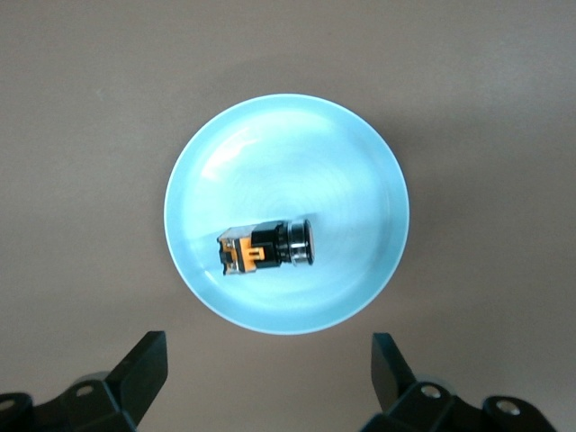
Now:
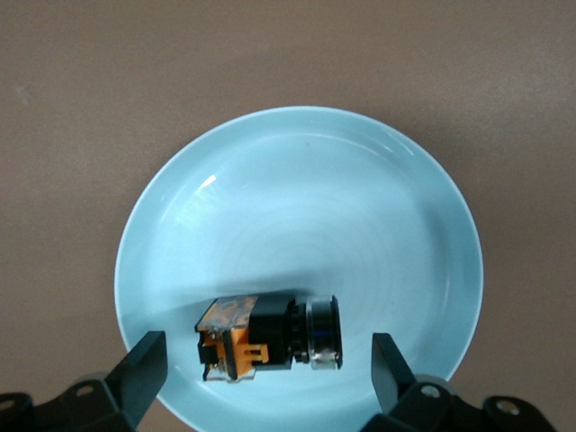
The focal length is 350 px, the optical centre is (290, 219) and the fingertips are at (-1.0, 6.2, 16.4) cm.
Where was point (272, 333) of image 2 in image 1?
[266, 241]
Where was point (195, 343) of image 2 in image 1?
[217, 251]
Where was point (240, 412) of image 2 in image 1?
[249, 306]
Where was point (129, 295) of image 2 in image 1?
[173, 226]
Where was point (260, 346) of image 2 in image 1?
[258, 248]
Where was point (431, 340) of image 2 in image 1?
[379, 255]
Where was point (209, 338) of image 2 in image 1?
[226, 247]
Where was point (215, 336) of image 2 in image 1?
[230, 244]
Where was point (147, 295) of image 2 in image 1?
[185, 226]
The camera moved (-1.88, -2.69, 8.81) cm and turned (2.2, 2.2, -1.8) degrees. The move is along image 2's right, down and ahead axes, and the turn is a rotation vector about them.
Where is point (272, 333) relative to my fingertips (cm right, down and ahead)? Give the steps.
Match in image 1: (266, 241)
Lens distortion: small
Without the rotation = (266, 241) rotated by (-2.2, -2.2, 1.8) degrees = (251, 254)
Disparity in y = 254 - 333 = -79 px
Pixels from centre = 254 - 219 = 35 px
Depth = (focal length * move down - pixels from centre * move ahead) / disparity = (350 * (-2.69) - 35 * 8.81) / (-79) = (-941.5 - 308.35) / (-79) = -1249.85 / (-79) = 15.8 cm
Right of the camera = (x - centre x) * depth / focal length = (272 - 290) * 15.8 / 350 = -0.8 cm
Down from the camera = (y - centre y) * depth / focal length = (333 - 219) * 15.8 / 350 = 5.1 cm
Offset = (right, down, depth) - fingertips = (-0.8, 5.1, 15.8) - (-1.0, 6.2, 16.4) = (0.2, -1.1, -0.6) cm
Between the fingers? maybe
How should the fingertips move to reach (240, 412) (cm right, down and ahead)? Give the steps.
Match in image 1: (249, 306)
Lens distortion: small
Without the rotation = (249, 306) rotated by (-2.2, -2.2, 1.8) degrees = (232, 319)
Disparity in y = 319 - 412 = -93 px
Pixels from centre = 319 - 219 = 100 px
Depth = (focal length * move down - pixels from centre * move ahead) / disparity = (350 * (-2.69) - 100 * 8.81) / (-93) = (-941.5 - 881) / (-93) = -1822.5 / (-93) = 19.6 cm
Right of the camera = (x - centre x) * depth / focal length = (240 - 290) * 19.6 / 350 = -2.8 cm
Down from the camera = (y - centre y) * depth / focal length = (412 - 219) * 19.6 / 350 = 10.8 cm
Offset = (right, down, depth) - fingertips = (-2.8, 10.8, 19.6) - (-1.0, 6.2, 16.4) = (-1.8, 4.6, 3.2) cm
Between the fingers? no
